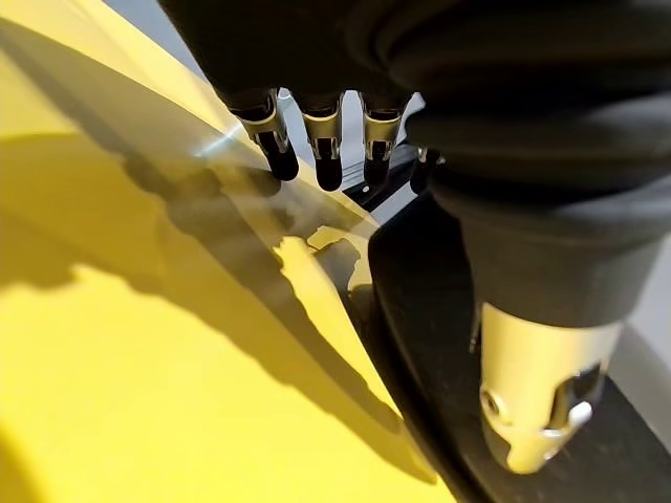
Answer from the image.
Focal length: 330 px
What depth would a depth sensor at the camera report for pixel column 397, row 462 (centimeters)? Depth: 10 cm.
I'm trying to figure out if pixel column 417, row 465 or pixel column 35, row 129 is closer to the camera. Which? Pixel column 35, row 129 sits closer.
What's the distance from my viewpoint to pixel column 108, row 29 (centimeters)? 14 cm, roughly.
